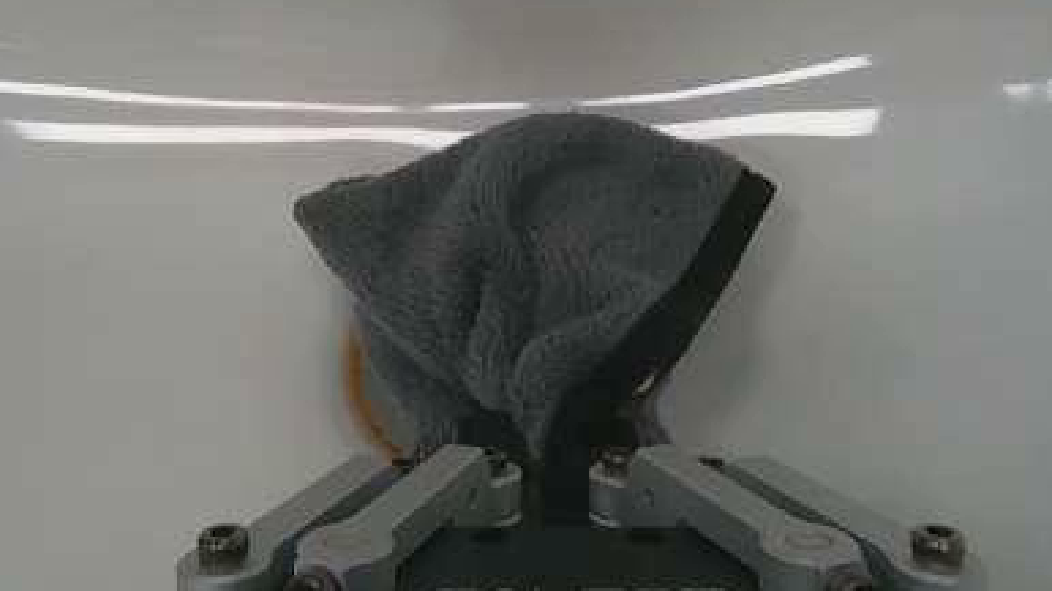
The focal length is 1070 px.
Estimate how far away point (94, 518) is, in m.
0.245
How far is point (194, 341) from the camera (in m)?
0.253
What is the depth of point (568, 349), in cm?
18.2
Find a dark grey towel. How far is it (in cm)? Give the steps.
Location: (540, 262)
Edges: (369, 353), (739, 165)
Size in pixels = √((739 − 369)² + (353 − 165)²) = 415 px
Physical size ≈ 8.0 cm
Distance from the camera = focal length × physical size / size in pixels = 1070 × 8.0 / 415 = 20.6 cm
